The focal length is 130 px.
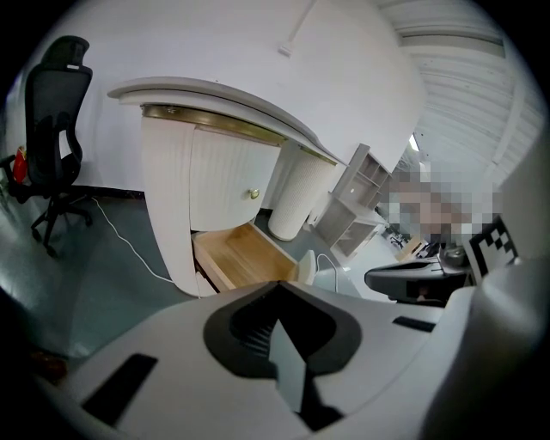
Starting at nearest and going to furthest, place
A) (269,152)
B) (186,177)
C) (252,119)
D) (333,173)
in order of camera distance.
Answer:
(252,119), (186,177), (269,152), (333,173)

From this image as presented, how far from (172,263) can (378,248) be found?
3.42 meters

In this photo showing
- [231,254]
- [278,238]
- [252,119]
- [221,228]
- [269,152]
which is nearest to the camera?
[252,119]

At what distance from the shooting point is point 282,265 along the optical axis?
1.471 ft

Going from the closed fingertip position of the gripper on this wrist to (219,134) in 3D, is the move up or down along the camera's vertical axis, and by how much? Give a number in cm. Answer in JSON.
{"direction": "up", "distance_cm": 19.1}

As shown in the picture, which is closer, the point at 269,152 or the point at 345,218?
the point at 269,152

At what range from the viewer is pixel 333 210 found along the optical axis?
132.1 centimetres

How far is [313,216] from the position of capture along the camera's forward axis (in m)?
1.45

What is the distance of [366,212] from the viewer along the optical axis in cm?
135.8

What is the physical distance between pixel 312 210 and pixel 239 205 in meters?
1.21

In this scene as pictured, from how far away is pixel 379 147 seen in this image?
1149 millimetres

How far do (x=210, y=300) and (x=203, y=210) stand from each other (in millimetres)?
231

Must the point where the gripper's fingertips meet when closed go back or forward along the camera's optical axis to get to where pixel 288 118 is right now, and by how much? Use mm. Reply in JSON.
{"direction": "forward", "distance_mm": 30}

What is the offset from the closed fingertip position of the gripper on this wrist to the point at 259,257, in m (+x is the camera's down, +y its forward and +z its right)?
(0.093, 0.377, -0.071)

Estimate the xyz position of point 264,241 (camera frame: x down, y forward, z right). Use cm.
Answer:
(7.9, 47.0, -4.4)

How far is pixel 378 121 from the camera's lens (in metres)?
0.93

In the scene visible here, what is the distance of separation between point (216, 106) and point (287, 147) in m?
0.94

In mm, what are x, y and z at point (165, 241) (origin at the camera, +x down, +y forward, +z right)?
(67, 318, -334)

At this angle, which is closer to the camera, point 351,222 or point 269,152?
point 269,152

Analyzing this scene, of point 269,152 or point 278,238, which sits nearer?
point 269,152

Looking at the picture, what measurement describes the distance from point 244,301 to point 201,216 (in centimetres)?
24.9

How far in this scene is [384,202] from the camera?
301.6 cm

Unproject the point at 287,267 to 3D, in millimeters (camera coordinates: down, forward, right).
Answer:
(169, 437, 39)

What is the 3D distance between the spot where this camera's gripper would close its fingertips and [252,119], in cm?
18.2

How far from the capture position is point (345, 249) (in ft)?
5.68

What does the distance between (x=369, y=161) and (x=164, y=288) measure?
81.11 inches

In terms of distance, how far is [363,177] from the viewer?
4.242 ft
